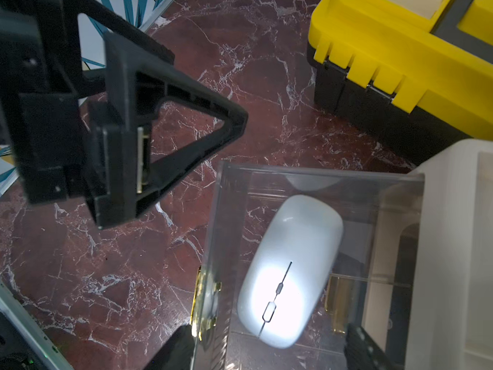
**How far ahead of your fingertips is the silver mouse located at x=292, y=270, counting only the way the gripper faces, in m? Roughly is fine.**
0.08 m in the pointing direction.

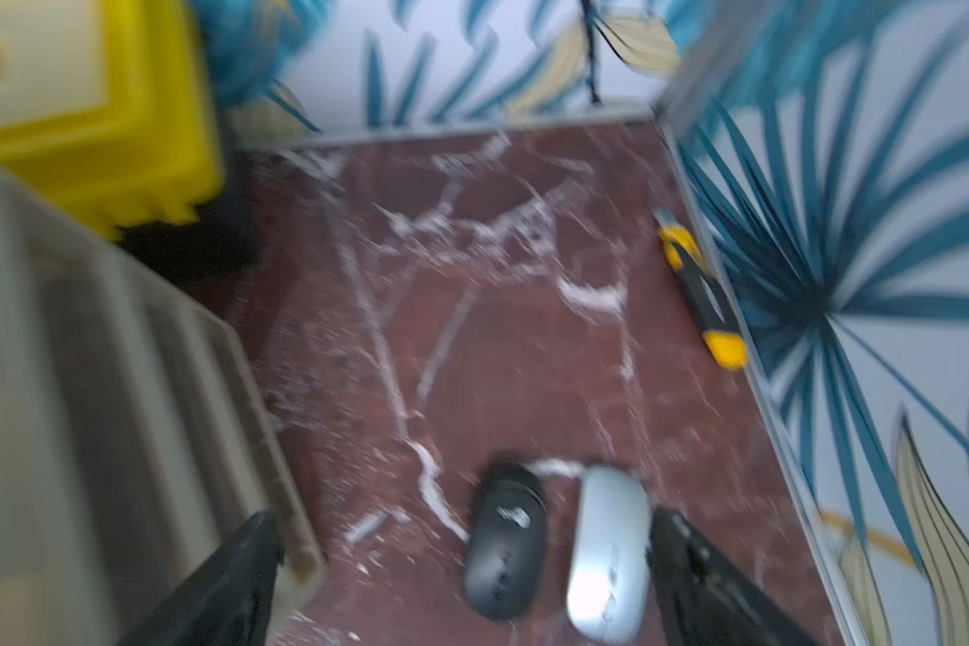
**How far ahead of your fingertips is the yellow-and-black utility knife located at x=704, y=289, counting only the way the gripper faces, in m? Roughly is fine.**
0.31 m in the pointing direction.

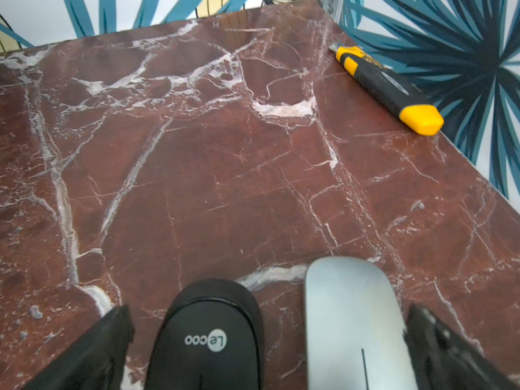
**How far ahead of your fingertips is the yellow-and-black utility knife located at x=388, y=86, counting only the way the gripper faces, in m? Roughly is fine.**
0.22 m in the pointing direction.

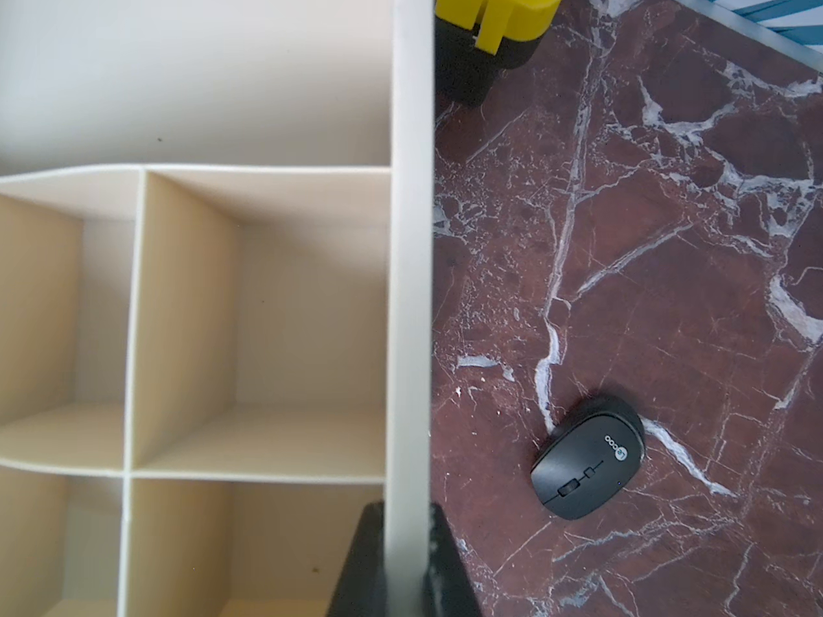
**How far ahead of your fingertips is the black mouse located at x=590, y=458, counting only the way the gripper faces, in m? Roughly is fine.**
0.18 m in the pointing direction.

